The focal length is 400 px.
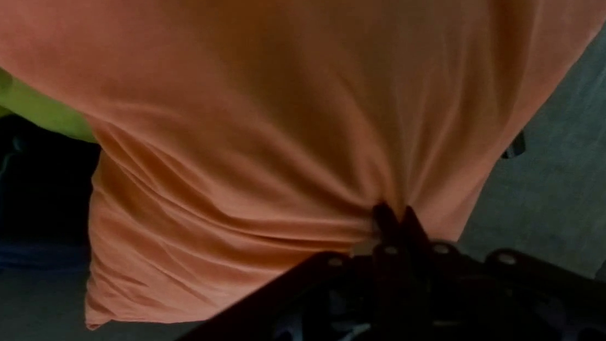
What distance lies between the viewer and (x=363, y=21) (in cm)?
15.2

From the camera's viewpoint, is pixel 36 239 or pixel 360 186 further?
pixel 36 239

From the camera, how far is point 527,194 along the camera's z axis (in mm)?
772

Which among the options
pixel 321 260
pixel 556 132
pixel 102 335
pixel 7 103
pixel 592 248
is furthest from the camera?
pixel 592 248

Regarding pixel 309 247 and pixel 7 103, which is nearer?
pixel 309 247

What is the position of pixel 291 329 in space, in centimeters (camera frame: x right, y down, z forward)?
(-0.3, 4.0, 9.9)

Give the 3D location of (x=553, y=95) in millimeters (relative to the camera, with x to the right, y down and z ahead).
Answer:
(428, -128, 673)

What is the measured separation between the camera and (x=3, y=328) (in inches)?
18.56

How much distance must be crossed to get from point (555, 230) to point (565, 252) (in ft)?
0.249

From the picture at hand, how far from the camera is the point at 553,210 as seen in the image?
797mm

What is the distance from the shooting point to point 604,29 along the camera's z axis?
62.9 cm

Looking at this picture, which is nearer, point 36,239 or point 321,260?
point 321,260

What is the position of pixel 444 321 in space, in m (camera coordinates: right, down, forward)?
(0.036, 0.038, 0.099)

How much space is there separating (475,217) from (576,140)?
0.227 metres

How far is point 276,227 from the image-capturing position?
16.6 centimetres

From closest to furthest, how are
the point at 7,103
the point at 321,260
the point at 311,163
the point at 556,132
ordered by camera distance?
1. the point at 321,260
2. the point at 311,163
3. the point at 7,103
4. the point at 556,132

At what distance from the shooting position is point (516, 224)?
807mm

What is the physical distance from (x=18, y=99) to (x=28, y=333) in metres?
0.264

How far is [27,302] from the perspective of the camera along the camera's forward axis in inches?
19.49

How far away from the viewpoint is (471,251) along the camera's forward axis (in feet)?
2.722

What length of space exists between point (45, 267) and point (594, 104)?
0.856 m

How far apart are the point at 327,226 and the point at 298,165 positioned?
0.094 feet

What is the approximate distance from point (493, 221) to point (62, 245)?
734 mm
